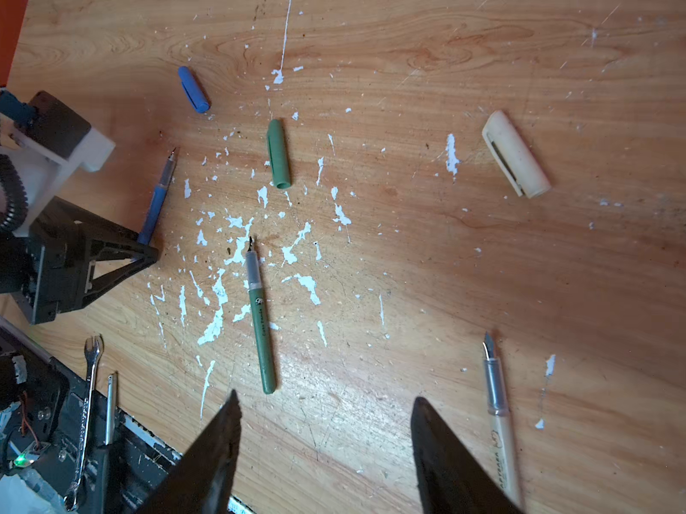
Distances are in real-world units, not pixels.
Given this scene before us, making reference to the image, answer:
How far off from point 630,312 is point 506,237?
72 millimetres

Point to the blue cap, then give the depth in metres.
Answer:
(194, 89), 0.288 metres

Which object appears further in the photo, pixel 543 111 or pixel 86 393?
pixel 86 393

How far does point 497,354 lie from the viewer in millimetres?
190

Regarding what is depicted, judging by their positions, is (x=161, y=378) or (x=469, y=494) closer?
(x=469, y=494)

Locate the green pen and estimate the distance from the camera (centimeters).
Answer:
[261, 321], 23.9 centimeters

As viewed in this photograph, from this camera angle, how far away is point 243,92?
0.914ft

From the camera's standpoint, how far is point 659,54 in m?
0.177

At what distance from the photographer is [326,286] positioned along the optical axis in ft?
0.763

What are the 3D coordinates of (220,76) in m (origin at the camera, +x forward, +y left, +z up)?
(0.290, 0.129, 0.178)

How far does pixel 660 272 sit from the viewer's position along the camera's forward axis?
0.170 meters

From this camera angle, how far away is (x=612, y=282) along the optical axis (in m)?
0.176

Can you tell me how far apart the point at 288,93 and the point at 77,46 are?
0.389m

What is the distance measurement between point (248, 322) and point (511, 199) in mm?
223

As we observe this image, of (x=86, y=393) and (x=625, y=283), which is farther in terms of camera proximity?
(x=86, y=393)

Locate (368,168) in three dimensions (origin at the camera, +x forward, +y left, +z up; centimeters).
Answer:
(22.9, -1.9, 6.6)

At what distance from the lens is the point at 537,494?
0.178m

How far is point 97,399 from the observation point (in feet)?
1.030

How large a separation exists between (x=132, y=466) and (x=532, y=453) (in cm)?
35.7
